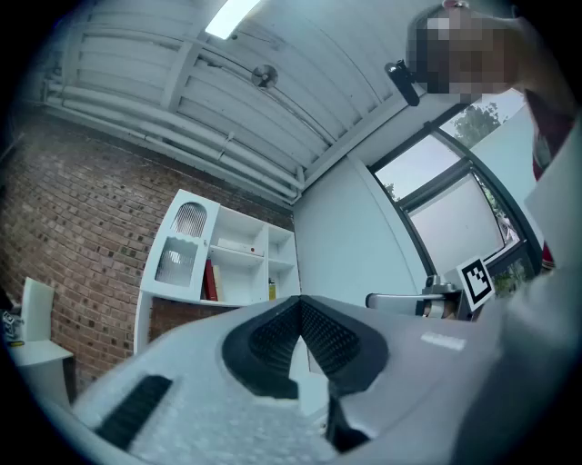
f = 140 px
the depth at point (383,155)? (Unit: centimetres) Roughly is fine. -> 144 cm
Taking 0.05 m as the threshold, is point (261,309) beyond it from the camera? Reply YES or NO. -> YES
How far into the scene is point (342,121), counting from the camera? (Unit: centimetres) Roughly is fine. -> 130 cm
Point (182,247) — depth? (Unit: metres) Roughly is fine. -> 0.64 m
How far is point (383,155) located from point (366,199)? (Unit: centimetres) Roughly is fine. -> 88 cm
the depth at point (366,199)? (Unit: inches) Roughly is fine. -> 45 in
